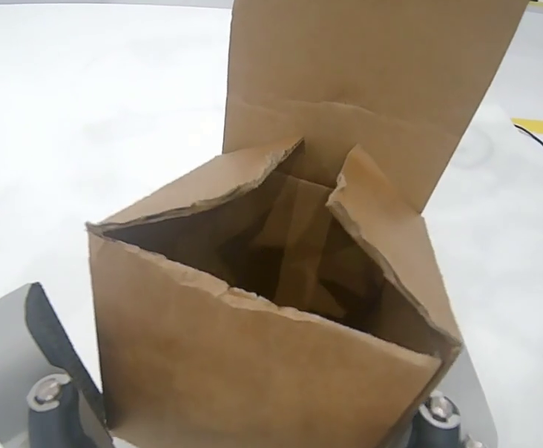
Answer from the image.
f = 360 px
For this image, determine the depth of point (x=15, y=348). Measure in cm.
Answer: Close to 7.4 cm.
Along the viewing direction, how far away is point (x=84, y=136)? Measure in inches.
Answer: I'd say 11.0 in.
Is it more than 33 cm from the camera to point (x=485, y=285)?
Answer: no
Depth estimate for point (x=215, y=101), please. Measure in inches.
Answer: Estimated at 12.9 in.
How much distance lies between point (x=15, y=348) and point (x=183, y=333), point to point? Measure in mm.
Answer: Just about 39 mm.
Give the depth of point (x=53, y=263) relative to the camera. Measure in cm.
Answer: Somewhere near 19.4 cm.
